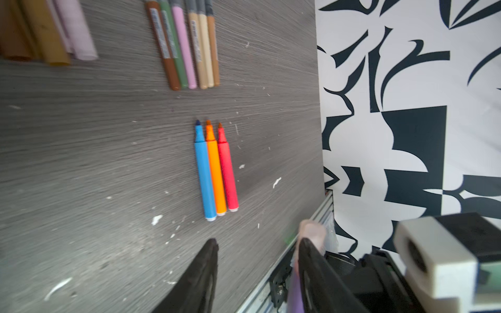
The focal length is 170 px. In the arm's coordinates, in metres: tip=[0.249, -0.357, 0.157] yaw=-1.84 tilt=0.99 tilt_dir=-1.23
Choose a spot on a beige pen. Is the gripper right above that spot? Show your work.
Beige pen: at (199, 58)
Going straight down, the gripper lands at: (147, 204)
Offset right in the image: about 0.048 m
Offset up in the image: about 0.161 m
Image right, in the arm's axes = (cos(yaw), sin(yaw)) = (cos(-1.84), sin(-1.84)) = (-0.266, -0.964)
Image up, in the arm's axes = (-sin(yaw), cos(yaw)) = (0.964, -0.266)
Move = offset right * image right + offset up * image up = 0.048 * (-0.266, -0.964) + 0.161 * (0.964, -0.266) = (0.142, -0.089) m
Target = tip + move = (0.249, -0.357) + (0.142, -0.089) = (0.391, -0.446) m
Distance to move = sqrt(0.142^2 + (-0.089)^2) = 0.168 m
Lined up (within 0.02 m)? 0.168 >= 0.02, so no
